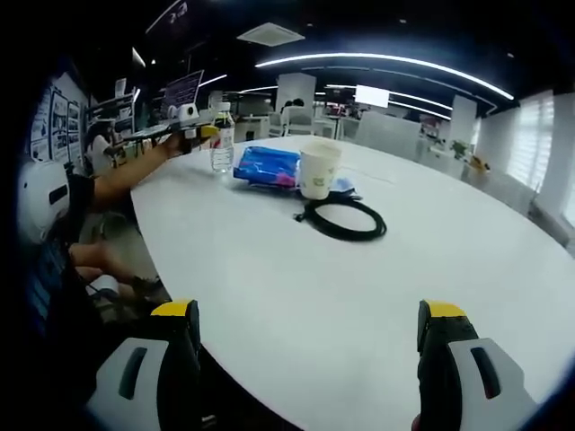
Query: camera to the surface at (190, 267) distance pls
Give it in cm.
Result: 19.5
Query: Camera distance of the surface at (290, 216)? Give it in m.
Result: 0.317
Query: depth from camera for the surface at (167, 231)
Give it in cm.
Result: 24.3
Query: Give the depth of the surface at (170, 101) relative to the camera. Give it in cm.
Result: 64.6
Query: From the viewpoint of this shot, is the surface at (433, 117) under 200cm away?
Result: No
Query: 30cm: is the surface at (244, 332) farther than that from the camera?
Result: No
